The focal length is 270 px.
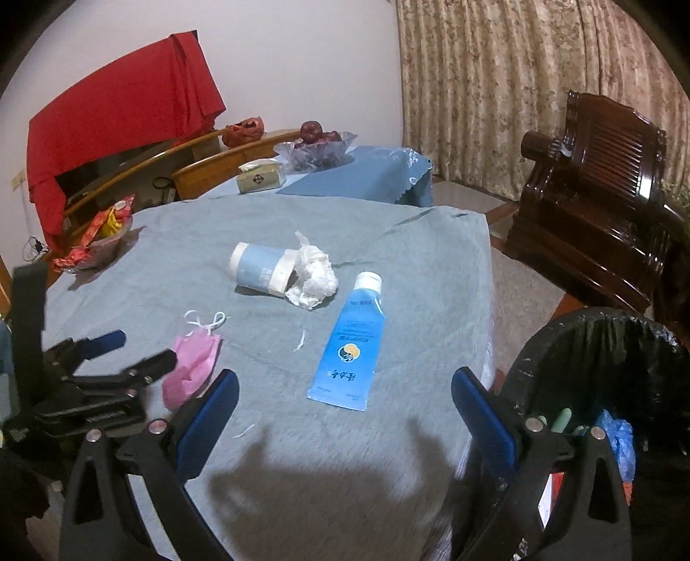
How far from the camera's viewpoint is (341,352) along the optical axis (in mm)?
222

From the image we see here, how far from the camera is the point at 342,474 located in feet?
0.475

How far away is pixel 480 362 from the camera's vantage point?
180 mm

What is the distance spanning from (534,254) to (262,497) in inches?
51.35

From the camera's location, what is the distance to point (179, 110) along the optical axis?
2.898 feet

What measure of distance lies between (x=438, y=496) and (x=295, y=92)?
209.7cm

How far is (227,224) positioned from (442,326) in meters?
0.449

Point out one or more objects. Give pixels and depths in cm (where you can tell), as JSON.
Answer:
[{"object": "blue tube", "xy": [352, 343], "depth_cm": 22.5}, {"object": "dark wooden armchair", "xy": [604, 207]}, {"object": "mask", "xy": [192, 367], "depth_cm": 20.3}, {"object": "black-lined trash bin", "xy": [604, 371]}]

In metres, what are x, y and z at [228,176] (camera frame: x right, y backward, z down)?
(-0.612, -1.199, -0.622)

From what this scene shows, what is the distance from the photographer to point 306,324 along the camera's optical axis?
0.839 feet

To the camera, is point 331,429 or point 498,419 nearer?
point 498,419

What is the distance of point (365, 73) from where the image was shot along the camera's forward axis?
163.6 cm

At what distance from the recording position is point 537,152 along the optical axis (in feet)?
2.529

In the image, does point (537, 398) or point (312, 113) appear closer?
point (537, 398)

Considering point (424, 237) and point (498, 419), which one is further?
point (424, 237)

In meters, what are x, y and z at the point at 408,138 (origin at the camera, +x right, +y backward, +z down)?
(0.602, -2.173, -1.491)

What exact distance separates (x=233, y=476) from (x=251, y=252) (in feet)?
0.753

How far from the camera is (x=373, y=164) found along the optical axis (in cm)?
72.4
